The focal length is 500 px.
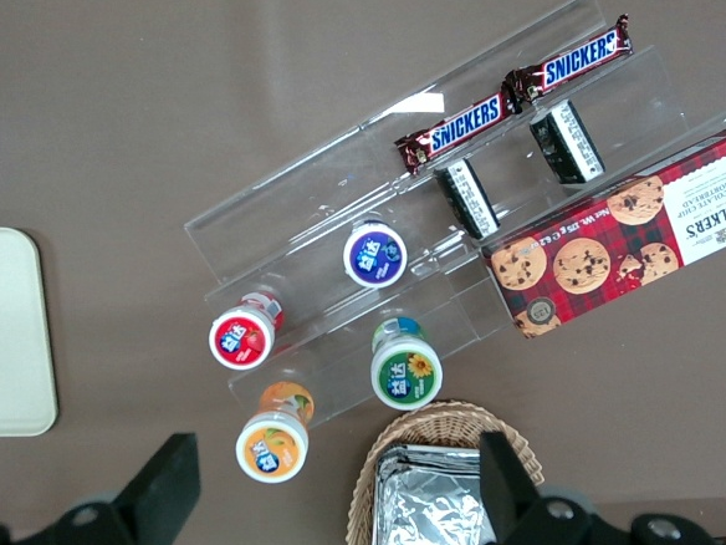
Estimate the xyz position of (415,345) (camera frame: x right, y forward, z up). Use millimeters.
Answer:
(40, 372, -55)

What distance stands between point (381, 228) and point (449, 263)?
18.3 centimetres

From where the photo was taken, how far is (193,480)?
140mm

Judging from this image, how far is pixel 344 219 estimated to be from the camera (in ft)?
1.868

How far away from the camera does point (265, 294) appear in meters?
0.506

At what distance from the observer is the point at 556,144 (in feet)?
1.390

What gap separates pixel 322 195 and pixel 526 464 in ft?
1.329

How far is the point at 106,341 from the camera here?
2.000 feet

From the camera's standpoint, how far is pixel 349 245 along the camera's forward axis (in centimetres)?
39.9

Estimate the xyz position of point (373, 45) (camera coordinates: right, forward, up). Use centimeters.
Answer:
(1.2, 54.3, 25.1)

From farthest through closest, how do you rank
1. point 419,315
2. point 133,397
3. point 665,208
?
1. point 133,397
2. point 419,315
3. point 665,208

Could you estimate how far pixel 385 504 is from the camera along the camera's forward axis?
0.566 metres

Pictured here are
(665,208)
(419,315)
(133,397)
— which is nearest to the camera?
(665,208)

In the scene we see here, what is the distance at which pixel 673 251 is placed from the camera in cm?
39.2

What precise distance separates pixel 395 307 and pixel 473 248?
12.9 cm

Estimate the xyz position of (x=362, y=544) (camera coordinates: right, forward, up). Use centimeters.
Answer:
(-0.1, 61.0, -33.2)

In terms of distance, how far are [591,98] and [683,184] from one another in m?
0.205

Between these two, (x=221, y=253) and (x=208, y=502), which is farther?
(x=208, y=502)

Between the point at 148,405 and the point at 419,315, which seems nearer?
the point at 419,315

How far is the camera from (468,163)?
0.426m

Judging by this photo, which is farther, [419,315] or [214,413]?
[214,413]

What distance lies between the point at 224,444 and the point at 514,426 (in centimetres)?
36.6

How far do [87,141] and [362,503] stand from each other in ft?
1.740
